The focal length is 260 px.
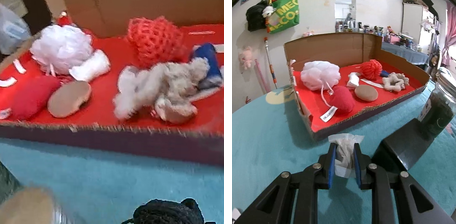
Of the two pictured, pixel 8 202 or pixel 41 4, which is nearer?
pixel 8 202

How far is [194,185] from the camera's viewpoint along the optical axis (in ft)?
0.52

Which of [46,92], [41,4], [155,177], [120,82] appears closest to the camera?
[155,177]

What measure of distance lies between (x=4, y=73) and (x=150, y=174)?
303mm

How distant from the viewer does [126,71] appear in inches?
12.44

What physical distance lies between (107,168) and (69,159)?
45 mm

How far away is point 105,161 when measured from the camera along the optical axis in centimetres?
21.3

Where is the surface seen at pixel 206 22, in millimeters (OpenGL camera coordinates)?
(129, 137, -351)

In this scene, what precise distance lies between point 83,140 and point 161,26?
0.14 meters

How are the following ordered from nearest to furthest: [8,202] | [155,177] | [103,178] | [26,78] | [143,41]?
[8,202], [155,177], [103,178], [143,41], [26,78]

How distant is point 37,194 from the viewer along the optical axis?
9.8 centimetres

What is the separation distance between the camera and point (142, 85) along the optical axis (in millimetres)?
237

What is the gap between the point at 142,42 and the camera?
0.26 meters

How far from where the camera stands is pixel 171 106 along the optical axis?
19.1 cm

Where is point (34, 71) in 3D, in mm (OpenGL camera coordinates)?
(-129, 70, -410)

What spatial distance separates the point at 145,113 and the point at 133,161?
5.2 centimetres

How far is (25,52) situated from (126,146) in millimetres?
295

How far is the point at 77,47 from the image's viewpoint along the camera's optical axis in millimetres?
354

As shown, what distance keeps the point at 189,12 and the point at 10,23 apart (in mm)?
1348

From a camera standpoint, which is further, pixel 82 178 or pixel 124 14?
pixel 124 14

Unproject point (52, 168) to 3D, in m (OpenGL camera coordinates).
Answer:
(-0.058, -0.050, -0.237)

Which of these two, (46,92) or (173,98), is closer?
(173,98)

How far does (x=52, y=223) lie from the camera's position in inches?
3.27
